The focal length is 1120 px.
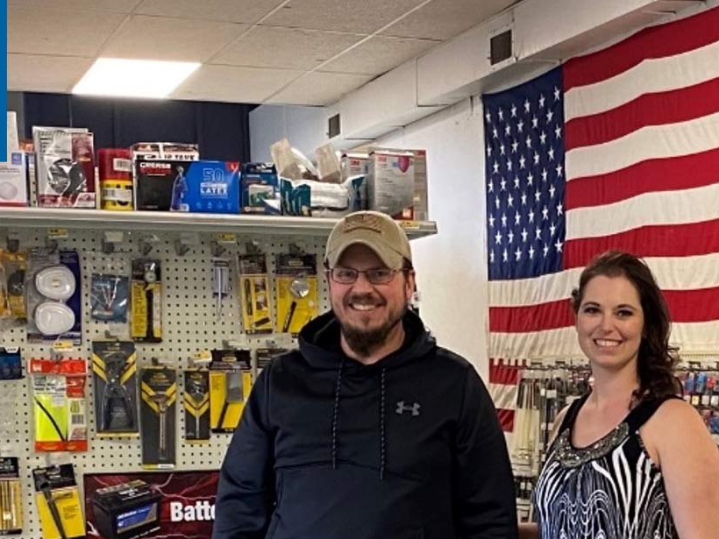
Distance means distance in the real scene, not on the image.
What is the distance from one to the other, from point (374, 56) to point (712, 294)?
308 centimetres

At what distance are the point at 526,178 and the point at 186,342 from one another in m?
3.41

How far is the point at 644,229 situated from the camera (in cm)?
552

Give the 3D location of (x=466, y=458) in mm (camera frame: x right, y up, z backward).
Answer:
(220, -393, -2336)

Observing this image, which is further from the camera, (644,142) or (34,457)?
(644,142)

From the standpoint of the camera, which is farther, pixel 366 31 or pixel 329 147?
pixel 366 31

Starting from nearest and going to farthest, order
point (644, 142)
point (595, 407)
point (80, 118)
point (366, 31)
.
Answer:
1. point (595, 407)
2. point (644, 142)
3. point (366, 31)
4. point (80, 118)

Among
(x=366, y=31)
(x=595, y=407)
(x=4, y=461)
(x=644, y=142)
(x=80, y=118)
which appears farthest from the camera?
(x=80, y=118)

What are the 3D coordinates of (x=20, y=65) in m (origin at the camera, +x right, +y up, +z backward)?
(-2.22, 1.34, -7.25)

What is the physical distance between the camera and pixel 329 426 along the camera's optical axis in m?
2.35

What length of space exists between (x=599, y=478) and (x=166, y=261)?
177 cm

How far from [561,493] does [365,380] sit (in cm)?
46

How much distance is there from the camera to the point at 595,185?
5888 mm

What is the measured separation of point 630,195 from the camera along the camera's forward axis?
5608mm

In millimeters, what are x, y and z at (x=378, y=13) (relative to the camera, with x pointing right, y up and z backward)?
(105, 1440, -6339)

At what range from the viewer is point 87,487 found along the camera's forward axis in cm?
341

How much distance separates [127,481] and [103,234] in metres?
0.78

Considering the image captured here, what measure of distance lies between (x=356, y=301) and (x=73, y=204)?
127 centimetres

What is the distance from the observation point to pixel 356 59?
7368 mm

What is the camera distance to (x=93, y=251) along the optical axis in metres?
3.46

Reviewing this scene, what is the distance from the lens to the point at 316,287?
375 cm

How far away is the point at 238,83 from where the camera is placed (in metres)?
7.93
